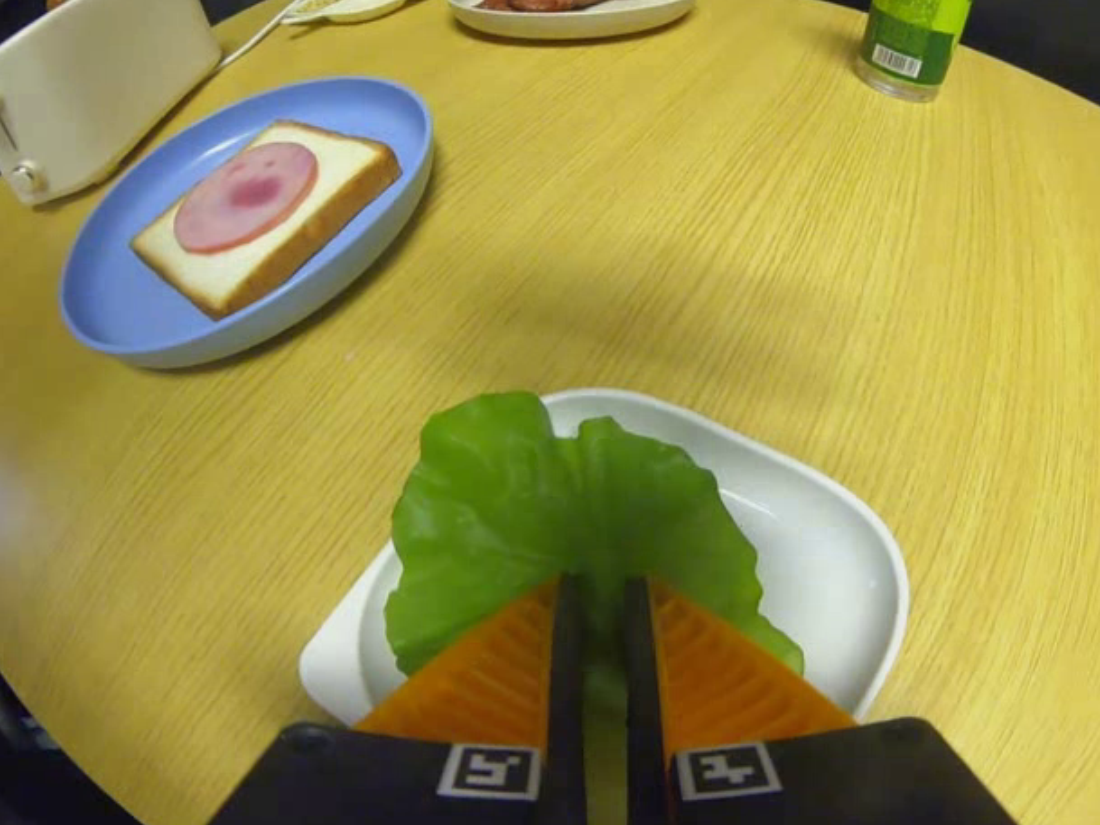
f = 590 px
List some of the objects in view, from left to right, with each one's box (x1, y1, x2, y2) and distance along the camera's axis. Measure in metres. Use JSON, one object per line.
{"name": "blue plate", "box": [60, 78, 433, 368], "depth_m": 0.212}
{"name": "bread slice", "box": [130, 119, 401, 320], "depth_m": 0.228}
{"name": "pink ham slice", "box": [173, 141, 318, 253], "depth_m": 0.219}
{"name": "white plate", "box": [300, 388, 909, 726], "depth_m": 0.159}

